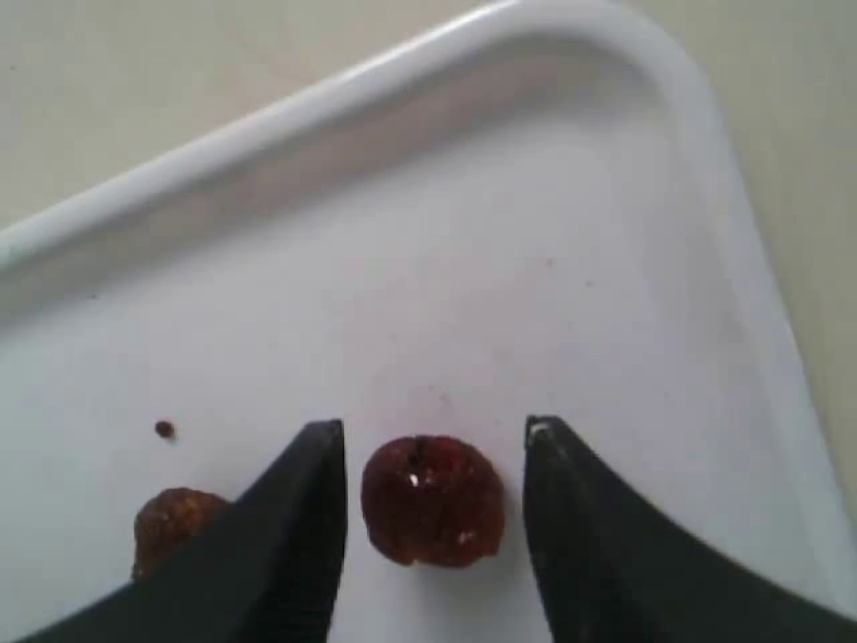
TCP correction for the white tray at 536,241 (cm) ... right 2.0, up 3.6
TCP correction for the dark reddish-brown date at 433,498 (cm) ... left 0.0, down 1.0
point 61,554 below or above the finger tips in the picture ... below
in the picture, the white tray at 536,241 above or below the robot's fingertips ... above
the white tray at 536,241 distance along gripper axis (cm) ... 2.3
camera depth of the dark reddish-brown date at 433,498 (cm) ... 12.6
